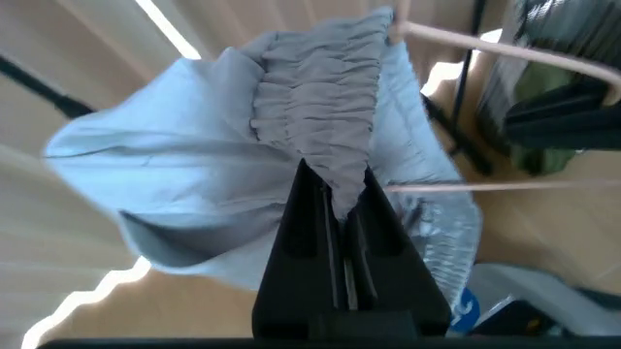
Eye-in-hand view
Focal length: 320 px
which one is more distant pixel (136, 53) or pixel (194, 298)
pixel (194, 298)

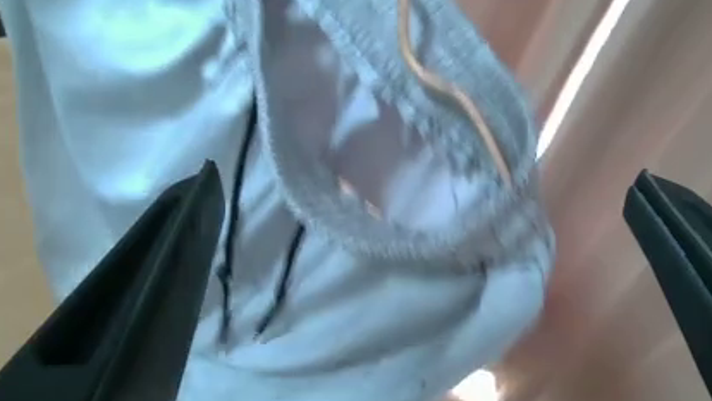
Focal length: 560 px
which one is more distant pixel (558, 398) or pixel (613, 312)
pixel (558, 398)

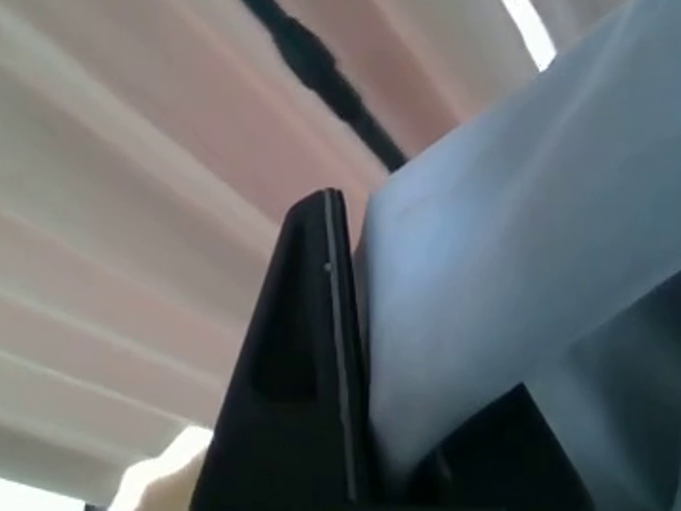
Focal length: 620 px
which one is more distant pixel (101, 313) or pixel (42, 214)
pixel (101, 313)

